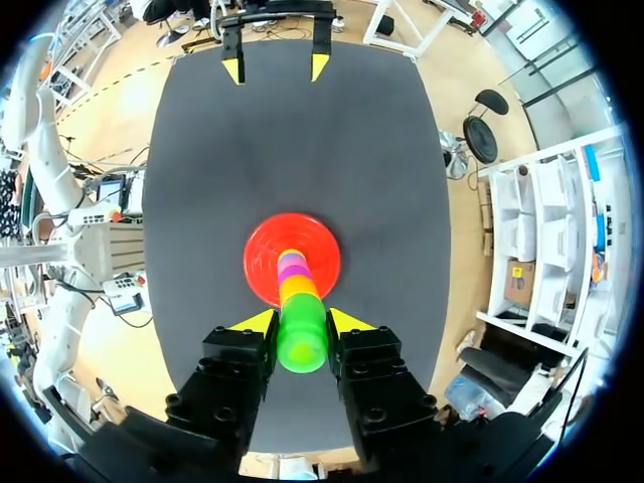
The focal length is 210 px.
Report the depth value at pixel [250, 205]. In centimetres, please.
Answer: ~37.3 cm
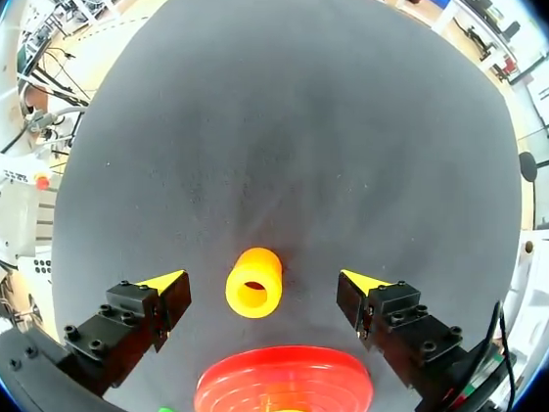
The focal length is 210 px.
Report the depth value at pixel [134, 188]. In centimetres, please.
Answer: ~14.5 cm
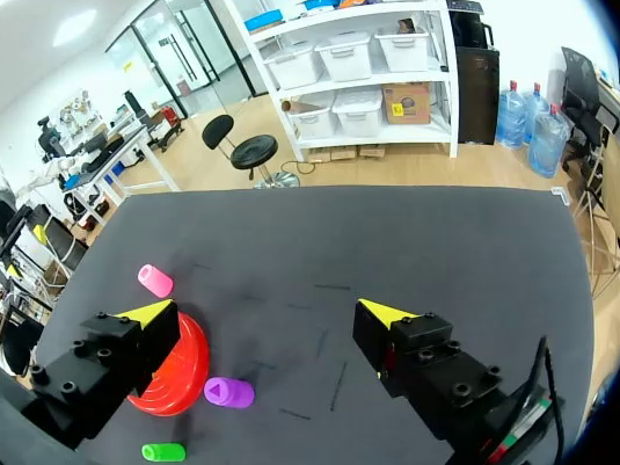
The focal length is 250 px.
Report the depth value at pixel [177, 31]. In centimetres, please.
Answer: ~235.8 cm
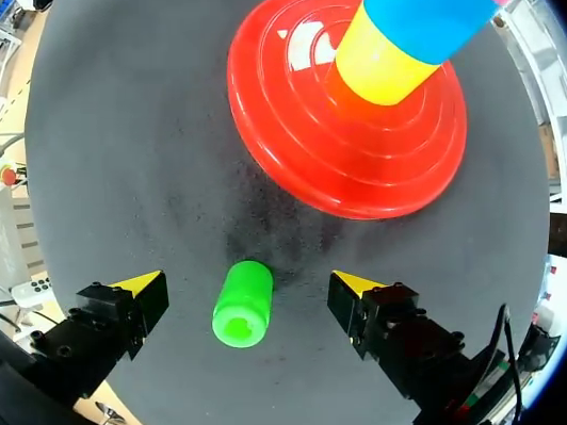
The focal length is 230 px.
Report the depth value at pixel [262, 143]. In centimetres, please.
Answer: ~10.1 cm
